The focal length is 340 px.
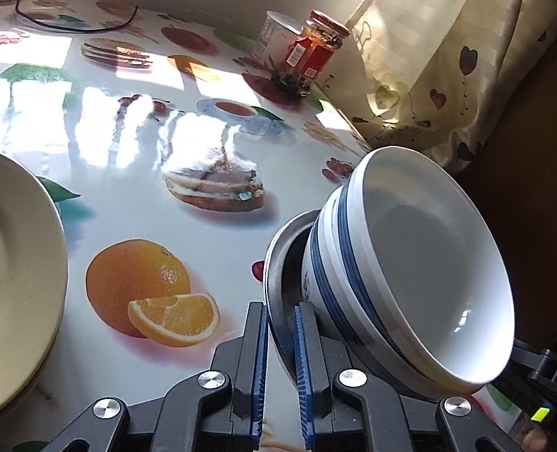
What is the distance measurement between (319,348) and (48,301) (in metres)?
0.113

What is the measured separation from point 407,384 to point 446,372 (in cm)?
1.4

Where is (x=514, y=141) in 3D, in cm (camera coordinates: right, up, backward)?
(73.4, 26.4, -84.9)

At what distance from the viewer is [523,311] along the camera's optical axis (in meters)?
0.848

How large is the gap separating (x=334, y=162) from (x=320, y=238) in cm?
31.2

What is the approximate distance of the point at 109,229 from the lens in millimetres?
195

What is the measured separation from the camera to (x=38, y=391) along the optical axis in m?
0.116

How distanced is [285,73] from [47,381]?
47.5cm

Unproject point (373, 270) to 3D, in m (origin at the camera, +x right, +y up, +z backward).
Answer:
(0.028, -0.013, -0.097)

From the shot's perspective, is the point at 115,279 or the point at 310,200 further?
the point at 310,200

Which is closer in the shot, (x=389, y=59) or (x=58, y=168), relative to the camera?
(x=58, y=168)

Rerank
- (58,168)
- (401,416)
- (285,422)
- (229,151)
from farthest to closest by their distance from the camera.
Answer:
(229,151)
(58,168)
(285,422)
(401,416)

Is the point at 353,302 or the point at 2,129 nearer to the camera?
the point at 353,302

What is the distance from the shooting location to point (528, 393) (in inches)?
6.69

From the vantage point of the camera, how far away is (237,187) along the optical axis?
0.940 feet

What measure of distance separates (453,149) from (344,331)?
69.8 centimetres

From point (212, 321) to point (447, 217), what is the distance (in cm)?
14.5

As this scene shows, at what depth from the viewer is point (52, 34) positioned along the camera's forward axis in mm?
292

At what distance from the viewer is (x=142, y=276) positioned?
0.189 metres

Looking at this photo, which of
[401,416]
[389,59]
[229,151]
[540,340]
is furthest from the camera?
[540,340]

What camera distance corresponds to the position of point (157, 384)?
0.500 feet

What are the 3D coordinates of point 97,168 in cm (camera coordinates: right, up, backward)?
(-13.1, 4.2, -21.9)

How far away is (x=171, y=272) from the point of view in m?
0.202
